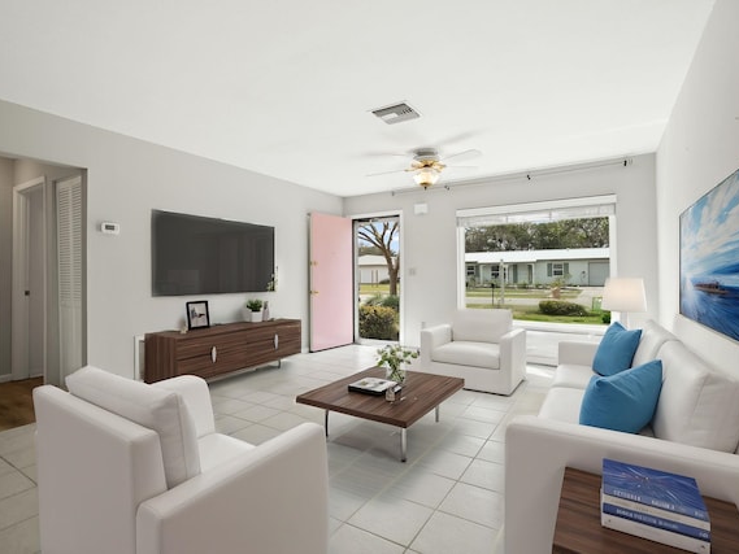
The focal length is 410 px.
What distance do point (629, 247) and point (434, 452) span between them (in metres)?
3.61

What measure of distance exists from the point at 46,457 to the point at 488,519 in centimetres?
196

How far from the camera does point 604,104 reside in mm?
3323

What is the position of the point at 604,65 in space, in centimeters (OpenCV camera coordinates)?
(155, -140, 271)

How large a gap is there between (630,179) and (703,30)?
8.92ft

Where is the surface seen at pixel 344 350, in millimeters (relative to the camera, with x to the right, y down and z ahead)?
(-384, 1138, 6232)

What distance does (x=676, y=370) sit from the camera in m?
1.78

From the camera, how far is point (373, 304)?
731 cm

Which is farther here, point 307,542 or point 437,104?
point 437,104

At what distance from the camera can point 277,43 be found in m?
2.40

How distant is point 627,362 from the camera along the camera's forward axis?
279 cm

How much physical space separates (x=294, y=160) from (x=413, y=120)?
174 cm

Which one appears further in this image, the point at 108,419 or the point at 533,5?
the point at 533,5

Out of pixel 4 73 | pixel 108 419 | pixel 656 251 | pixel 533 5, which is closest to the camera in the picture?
pixel 108 419

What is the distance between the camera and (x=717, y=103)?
2.09 m

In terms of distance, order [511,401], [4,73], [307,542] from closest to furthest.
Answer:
[307,542] → [4,73] → [511,401]

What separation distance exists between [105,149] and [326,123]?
2.08m

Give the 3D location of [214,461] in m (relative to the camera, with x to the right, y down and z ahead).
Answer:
(-0.66, 0.78, 1.71)

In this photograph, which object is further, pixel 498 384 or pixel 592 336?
pixel 592 336

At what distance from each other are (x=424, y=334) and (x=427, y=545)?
266 centimetres

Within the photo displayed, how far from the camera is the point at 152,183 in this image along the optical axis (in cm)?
412

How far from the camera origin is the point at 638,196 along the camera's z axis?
15.5ft

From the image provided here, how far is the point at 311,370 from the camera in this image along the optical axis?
5.01m
